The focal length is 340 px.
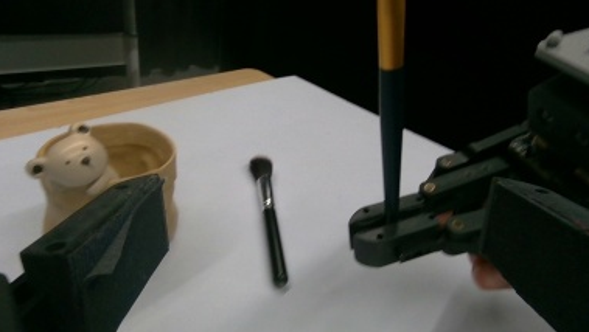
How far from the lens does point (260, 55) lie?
59.41 inches

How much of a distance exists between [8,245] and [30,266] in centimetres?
22.8

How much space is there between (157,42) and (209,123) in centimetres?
198.6

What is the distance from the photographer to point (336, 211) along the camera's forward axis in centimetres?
32.8

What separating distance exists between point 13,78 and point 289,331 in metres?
2.102

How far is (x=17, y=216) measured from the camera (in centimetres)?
24.4

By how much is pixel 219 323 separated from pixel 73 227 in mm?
171

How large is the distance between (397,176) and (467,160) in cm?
7.2

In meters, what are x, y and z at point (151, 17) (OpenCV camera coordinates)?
(-0.848, -0.880, 1.996)

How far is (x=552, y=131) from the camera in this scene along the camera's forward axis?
0.161m

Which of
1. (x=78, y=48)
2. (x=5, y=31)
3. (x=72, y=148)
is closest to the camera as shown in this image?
(x=72, y=148)

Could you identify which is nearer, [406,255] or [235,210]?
[406,255]

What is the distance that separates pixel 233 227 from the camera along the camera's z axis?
28.1 cm

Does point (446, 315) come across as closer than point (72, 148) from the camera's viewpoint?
No

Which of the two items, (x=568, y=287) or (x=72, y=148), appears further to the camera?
(x=72, y=148)

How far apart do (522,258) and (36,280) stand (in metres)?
0.100

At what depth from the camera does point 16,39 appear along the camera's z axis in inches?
51.62

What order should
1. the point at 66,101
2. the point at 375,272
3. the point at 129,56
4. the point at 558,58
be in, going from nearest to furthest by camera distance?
1. the point at 558,58
2. the point at 375,272
3. the point at 66,101
4. the point at 129,56

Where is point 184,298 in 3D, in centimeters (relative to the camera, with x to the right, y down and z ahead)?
(-7.3, 8.8, 21.9)

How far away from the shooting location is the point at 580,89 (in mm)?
147

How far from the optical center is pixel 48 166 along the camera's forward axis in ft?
0.525

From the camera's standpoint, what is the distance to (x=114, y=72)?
1.940 meters

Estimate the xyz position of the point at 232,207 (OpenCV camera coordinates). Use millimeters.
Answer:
(-56, 37, 301)
